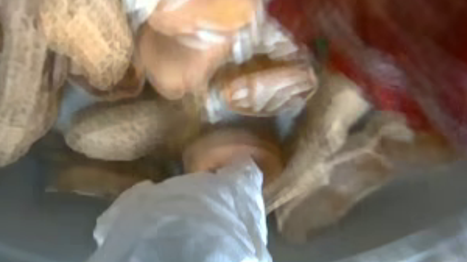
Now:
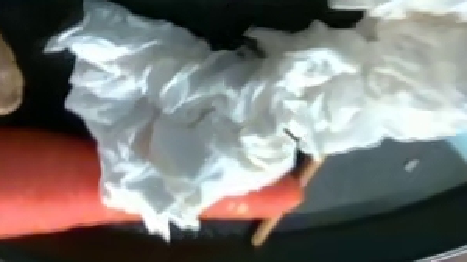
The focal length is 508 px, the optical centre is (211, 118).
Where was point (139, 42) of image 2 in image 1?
out of view
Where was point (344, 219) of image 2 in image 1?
out of view
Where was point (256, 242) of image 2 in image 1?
out of view
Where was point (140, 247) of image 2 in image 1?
out of view
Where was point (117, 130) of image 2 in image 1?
out of view
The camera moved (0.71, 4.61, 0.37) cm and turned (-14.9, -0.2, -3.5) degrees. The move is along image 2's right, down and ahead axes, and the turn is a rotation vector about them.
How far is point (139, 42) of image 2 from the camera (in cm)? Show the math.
Match in image 1: out of view, so can't triangulate
Depth by eye ≈ 14.0 cm
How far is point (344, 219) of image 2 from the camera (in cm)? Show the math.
Match in image 1: out of view, so can't triangulate
Depth by eye ≈ 22.6 cm
